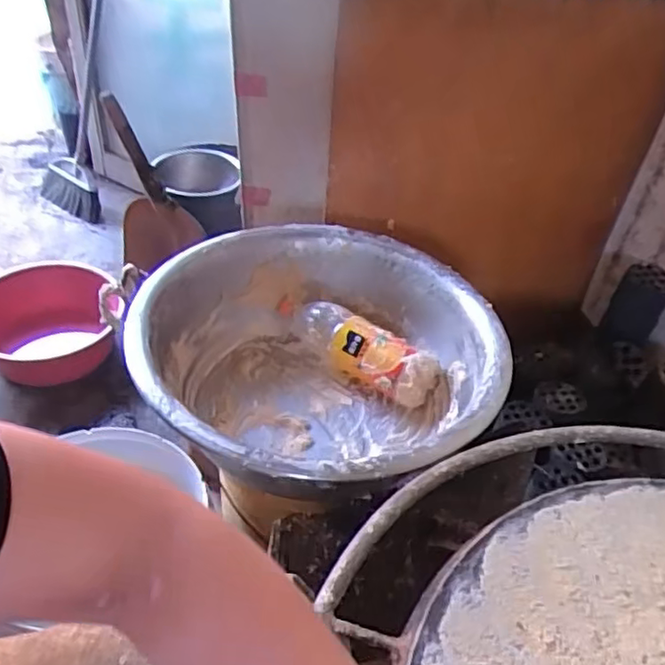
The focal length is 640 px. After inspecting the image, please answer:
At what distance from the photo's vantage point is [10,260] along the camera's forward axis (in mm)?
1703

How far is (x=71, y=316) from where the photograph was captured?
57.72 inches

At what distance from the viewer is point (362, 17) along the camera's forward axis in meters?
0.984

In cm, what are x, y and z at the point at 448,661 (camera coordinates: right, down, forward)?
(9.3, 26.4, 51.1)

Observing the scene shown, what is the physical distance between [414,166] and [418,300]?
0.372 m

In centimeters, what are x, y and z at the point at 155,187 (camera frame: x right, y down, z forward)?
(-33.9, -27.8, 122.0)

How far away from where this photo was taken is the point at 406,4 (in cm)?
96.8

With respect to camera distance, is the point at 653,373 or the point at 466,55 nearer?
the point at 466,55

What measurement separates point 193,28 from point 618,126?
1.101m

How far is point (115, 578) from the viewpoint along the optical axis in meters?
0.326

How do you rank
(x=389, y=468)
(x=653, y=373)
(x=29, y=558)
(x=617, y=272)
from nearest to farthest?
(x=29, y=558) < (x=389, y=468) < (x=653, y=373) < (x=617, y=272)

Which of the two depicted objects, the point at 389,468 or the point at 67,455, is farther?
the point at 389,468

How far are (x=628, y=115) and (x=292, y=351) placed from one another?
779 millimetres

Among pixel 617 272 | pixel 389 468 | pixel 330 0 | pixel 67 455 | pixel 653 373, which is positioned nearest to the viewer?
pixel 67 455

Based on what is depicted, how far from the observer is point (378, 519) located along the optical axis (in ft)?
2.055

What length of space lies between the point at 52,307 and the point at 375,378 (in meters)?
0.901

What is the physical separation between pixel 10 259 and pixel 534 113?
4.452 feet

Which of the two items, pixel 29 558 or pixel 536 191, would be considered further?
pixel 536 191

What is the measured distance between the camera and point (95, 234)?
70.33 inches

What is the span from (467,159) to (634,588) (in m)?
0.861

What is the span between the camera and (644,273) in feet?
3.996

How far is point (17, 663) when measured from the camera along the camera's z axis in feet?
1.609

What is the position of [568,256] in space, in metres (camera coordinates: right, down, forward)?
(0.512, -0.165, 1.384)
